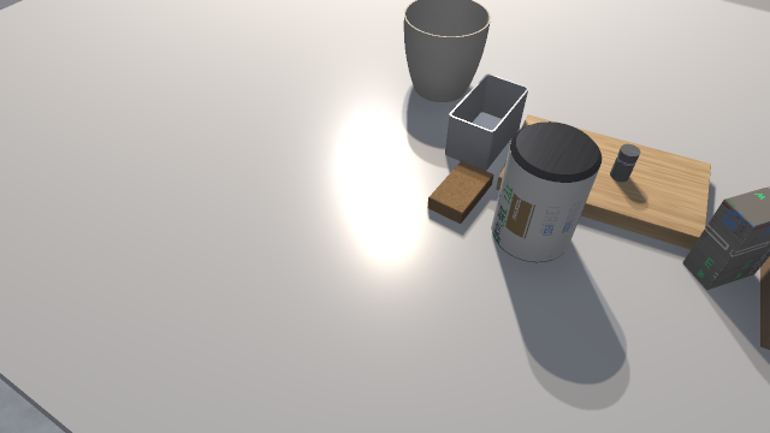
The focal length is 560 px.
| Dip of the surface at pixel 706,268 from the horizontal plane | 90 degrees |
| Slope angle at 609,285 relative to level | 0 degrees |
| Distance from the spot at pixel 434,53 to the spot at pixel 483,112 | 0.096 m |
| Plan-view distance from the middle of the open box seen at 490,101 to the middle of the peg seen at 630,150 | 0.148 m |
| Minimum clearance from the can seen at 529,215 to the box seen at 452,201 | 0.024 m |
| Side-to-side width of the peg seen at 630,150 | 0.019 m |
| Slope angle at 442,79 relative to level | 79 degrees |
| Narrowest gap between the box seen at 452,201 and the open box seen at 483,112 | 0.014 m |
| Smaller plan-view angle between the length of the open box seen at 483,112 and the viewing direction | 32 degrees |
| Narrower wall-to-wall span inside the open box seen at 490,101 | 0.048 m |
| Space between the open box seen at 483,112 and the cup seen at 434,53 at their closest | 0.023 m |
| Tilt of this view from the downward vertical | 42 degrees |
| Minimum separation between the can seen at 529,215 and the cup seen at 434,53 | 0.168 m |
